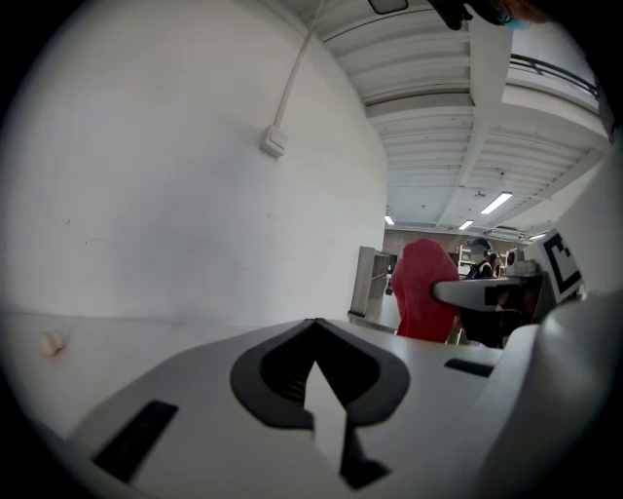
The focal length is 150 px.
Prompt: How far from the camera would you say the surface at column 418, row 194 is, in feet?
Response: 9.0ft.

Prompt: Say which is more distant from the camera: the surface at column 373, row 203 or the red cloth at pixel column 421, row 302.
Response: The surface at column 373, row 203.

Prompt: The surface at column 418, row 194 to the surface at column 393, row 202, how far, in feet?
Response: 2.4ft.

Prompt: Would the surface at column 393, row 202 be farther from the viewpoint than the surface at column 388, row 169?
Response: Yes.

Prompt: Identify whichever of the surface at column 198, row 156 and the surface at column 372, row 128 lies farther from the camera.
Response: The surface at column 372, row 128.

